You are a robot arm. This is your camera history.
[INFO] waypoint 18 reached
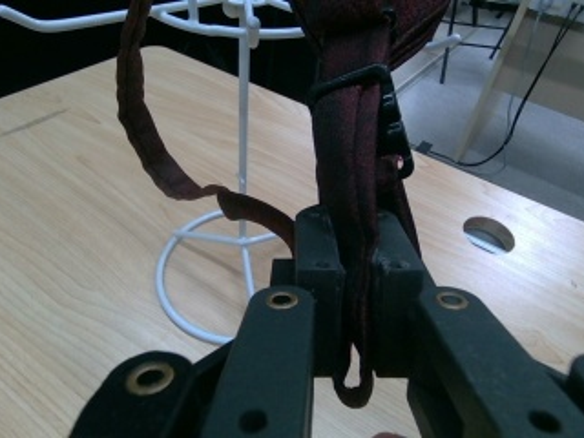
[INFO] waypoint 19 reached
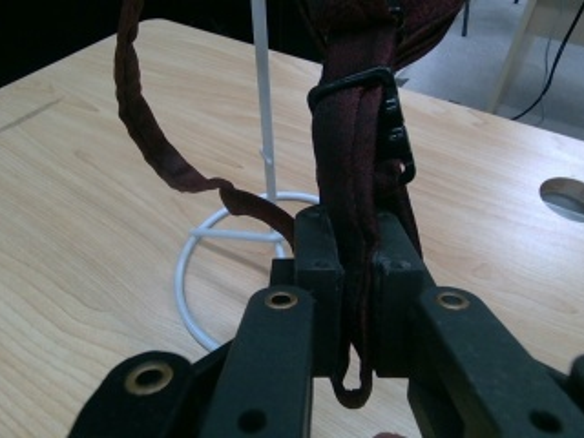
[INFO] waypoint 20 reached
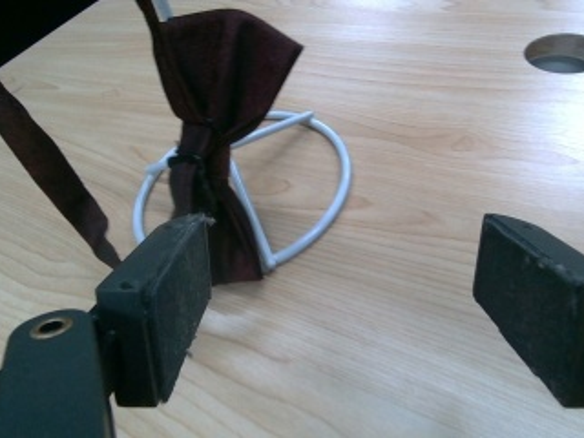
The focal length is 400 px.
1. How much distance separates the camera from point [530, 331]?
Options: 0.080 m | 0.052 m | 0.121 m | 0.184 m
0.080 m
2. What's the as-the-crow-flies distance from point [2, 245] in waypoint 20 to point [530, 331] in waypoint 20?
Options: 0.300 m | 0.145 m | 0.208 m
0.300 m
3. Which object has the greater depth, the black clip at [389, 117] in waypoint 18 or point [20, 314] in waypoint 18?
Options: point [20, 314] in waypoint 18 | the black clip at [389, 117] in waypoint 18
point [20, 314] in waypoint 18
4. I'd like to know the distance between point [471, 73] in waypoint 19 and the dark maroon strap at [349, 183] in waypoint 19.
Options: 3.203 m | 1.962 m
1.962 m
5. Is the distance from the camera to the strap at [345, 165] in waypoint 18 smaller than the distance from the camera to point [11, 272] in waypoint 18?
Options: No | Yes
Yes
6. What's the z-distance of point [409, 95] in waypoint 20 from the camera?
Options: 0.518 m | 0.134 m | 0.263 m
0.263 m
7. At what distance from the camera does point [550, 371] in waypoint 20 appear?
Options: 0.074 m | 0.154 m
0.074 m
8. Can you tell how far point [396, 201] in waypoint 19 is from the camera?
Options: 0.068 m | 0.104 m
0.104 m
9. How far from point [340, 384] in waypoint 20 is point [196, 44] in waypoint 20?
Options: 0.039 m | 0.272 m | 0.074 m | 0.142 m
0.142 m
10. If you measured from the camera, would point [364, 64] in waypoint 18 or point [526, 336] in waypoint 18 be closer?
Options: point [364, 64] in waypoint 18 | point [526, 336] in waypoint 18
point [364, 64] in waypoint 18
